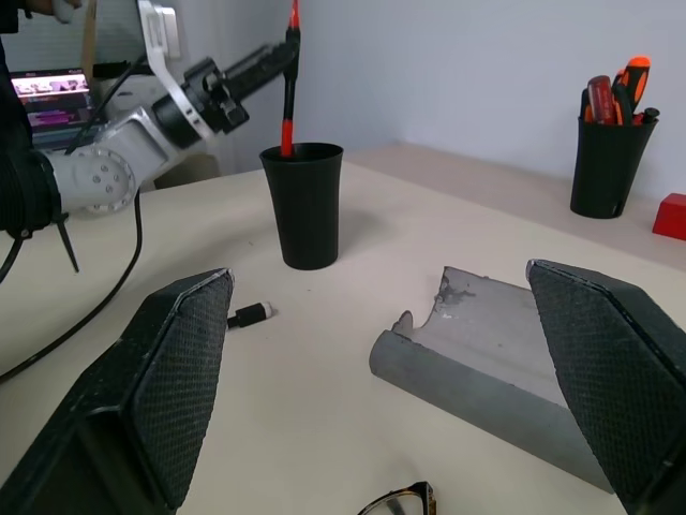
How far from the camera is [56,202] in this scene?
0.309 m

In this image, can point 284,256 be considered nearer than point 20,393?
No

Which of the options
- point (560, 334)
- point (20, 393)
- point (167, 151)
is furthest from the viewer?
point (167, 151)

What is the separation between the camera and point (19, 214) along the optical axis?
294 mm

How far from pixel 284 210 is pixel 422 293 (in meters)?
0.150

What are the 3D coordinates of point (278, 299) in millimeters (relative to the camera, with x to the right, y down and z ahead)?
(-57, 39, 384)

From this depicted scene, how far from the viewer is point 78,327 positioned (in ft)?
1.155

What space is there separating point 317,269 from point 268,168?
11.3cm

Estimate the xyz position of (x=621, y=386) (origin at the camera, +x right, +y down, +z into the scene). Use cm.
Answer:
(4.5, 2.1, 6.8)

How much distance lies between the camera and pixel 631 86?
0.480 m

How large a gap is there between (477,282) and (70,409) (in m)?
0.314

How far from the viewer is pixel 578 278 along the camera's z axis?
8.1cm

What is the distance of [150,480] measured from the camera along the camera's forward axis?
6.2 centimetres

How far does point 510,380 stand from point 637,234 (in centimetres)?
31.5

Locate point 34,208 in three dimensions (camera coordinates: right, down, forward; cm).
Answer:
(-22.1, -3.5, 29.8)

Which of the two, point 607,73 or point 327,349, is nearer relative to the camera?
point 327,349

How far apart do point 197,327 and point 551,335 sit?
73 millimetres

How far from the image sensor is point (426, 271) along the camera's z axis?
417 mm

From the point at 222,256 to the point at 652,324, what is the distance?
1.428ft

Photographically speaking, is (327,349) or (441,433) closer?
(441,433)

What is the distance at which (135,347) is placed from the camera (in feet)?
0.208

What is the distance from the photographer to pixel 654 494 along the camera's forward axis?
0.061 m

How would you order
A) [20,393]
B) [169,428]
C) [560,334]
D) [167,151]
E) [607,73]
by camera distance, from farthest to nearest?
1. [607,73]
2. [167,151]
3. [20,393]
4. [560,334]
5. [169,428]
